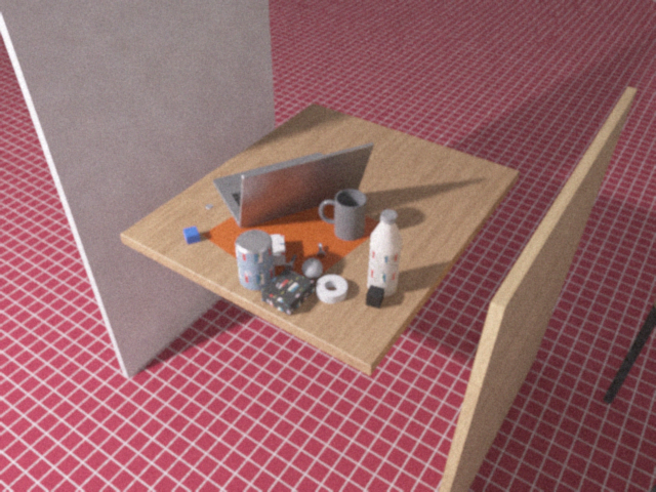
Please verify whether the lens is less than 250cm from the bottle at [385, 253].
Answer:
Yes
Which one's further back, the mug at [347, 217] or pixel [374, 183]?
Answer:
Pixel [374, 183]
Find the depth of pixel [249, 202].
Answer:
130cm
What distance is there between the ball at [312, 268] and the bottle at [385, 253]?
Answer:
17cm
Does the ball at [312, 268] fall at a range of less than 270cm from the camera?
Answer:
Yes
